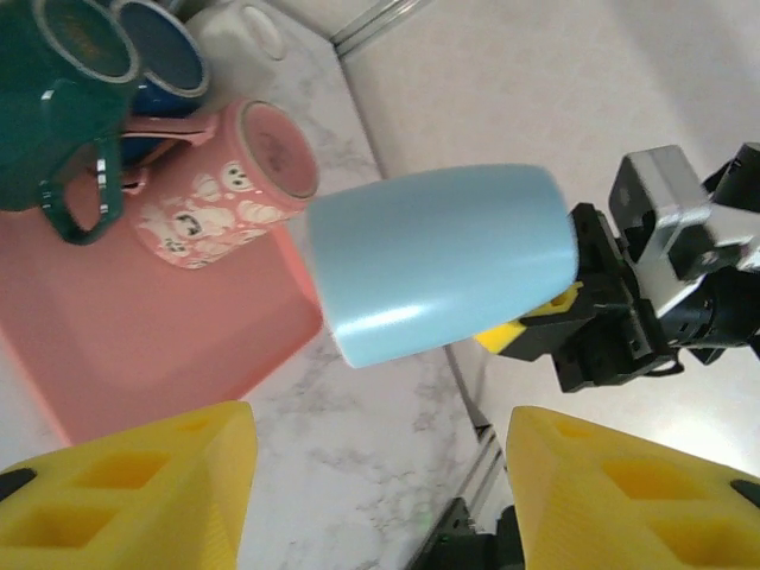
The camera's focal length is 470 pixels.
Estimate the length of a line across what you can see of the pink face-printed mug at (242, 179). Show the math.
True span ≈ 13.4 cm
Edge pixels: (131, 198), (316, 167)
Apparent span = √((316 - 131)² + (198 - 167)²) = 188 px
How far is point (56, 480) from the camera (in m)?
0.062
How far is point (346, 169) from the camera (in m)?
0.663
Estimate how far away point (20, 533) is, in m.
0.055
